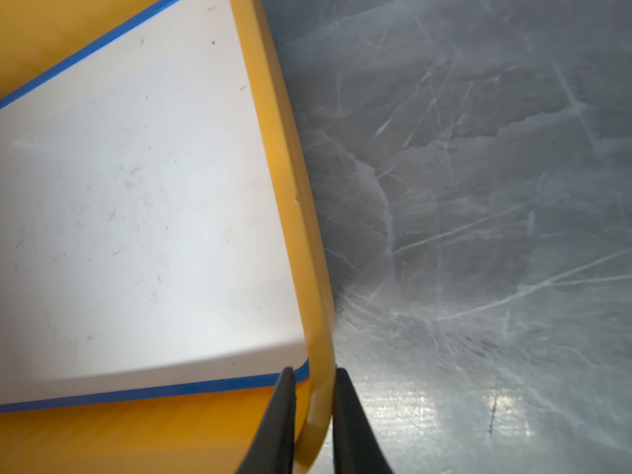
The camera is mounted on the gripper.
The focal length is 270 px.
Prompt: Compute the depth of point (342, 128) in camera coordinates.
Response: 15.5 cm, roughly.

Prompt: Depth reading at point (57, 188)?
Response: 17.9 cm from the camera.

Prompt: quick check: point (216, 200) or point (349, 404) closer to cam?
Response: It looks like point (349, 404) is nearer.

